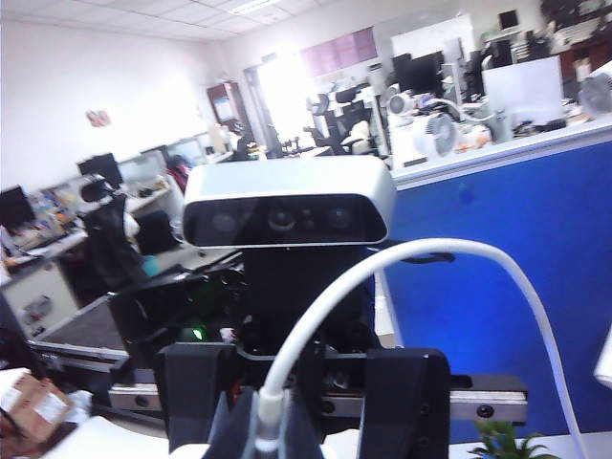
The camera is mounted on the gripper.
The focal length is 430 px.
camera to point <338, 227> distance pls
16.8 centimetres.
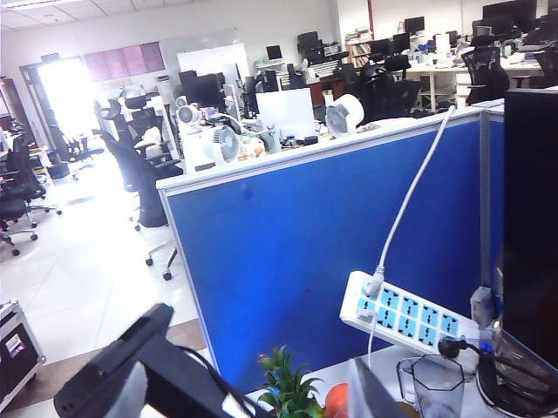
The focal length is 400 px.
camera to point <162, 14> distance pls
554.6 centimetres.
